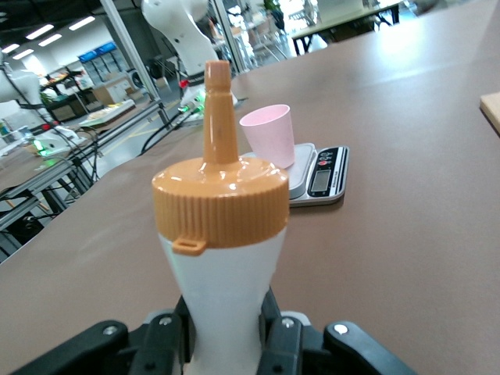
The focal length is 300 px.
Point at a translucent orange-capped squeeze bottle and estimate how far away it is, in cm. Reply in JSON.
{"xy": [221, 202], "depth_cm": 8.6}
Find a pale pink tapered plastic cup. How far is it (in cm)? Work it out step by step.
Location: (268, 129)
Edges: (248, 140), (292, 134)
Apparent span = sqrt((292 - 248)^2 + (140 - 134)^2) = 44 px
Actual span ≈ 6.5 cm
Depth = focal length * actual span / apparent span = 300 * 6.5 / 44 = 44.3 cm
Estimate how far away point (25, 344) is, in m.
0.383
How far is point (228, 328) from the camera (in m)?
0.113
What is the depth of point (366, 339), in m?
0.104
